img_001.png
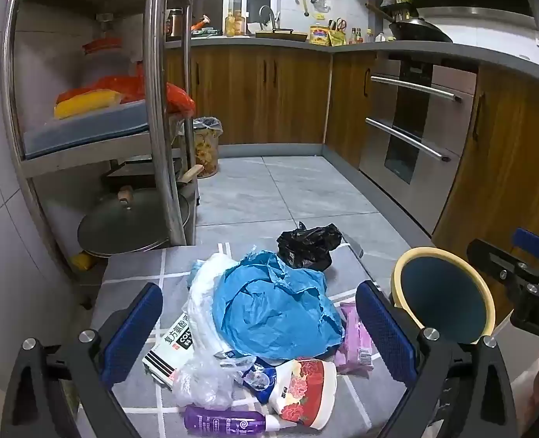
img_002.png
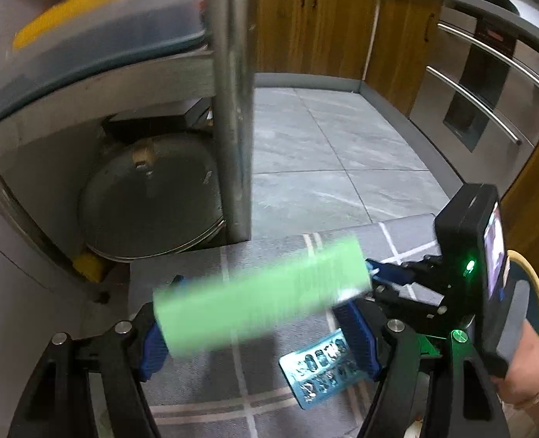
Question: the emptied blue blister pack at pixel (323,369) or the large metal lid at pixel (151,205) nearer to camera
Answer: the emptied blue blister pack

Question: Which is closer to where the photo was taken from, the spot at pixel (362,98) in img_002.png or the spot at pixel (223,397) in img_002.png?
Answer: the spot at pixel (223,397) in img_002.png

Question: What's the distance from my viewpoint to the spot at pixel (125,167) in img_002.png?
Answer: approximately 40.8 cm

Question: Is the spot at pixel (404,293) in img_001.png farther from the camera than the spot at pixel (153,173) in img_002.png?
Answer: yes

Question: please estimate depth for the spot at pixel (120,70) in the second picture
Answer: approximately 12.4 cm

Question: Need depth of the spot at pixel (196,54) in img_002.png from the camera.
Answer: approximately 13.5 cm

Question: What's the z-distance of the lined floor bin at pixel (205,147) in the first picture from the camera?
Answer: approximately 119.3 cm

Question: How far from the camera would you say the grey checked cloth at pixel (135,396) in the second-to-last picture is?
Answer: approximately 21.2 cm

